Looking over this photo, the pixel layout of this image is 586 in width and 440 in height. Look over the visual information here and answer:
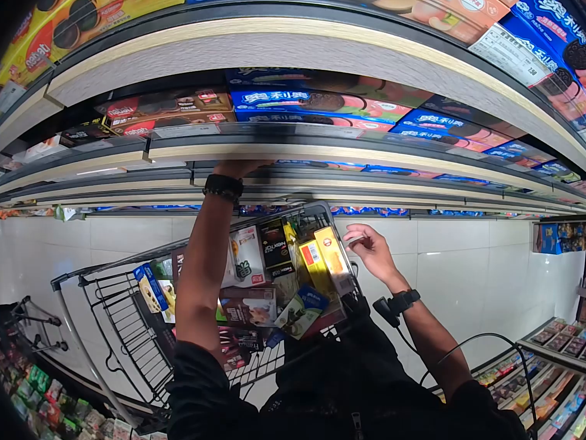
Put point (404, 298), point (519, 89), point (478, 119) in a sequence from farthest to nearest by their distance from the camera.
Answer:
point (404, 298)
point (478, 119)
point (519, 89)

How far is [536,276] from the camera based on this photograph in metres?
1.51

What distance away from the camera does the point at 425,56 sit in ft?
0.34

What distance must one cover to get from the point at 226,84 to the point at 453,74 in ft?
0.68

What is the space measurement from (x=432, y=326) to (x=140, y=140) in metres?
0.59

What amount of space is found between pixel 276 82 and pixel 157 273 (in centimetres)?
70.3

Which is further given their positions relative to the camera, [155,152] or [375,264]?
[375,264]

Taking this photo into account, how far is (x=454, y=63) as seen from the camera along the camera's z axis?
105 mm

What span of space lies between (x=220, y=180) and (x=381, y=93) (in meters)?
0.27

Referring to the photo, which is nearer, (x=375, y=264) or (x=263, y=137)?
(x=263, y=137)

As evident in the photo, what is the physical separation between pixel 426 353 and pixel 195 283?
1.366 ft

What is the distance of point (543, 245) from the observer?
4.381 feet

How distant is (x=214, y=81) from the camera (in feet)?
0.67

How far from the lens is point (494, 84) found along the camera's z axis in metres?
0.11

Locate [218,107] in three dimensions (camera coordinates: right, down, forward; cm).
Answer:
(-9.5, -13.4, 25.6)

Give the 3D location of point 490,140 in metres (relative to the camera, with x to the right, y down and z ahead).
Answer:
(0.312, -0.132, 0.268)

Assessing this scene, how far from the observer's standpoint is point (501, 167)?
34.9 cm

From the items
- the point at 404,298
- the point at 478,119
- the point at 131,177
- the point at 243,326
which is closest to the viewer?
the point at 478,119

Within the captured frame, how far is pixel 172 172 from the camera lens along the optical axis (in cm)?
53.7

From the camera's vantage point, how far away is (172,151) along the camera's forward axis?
1.023 ft

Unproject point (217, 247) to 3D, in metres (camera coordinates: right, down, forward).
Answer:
(-0.116, 0.041, 0.347)

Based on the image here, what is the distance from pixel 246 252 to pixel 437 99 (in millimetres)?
578
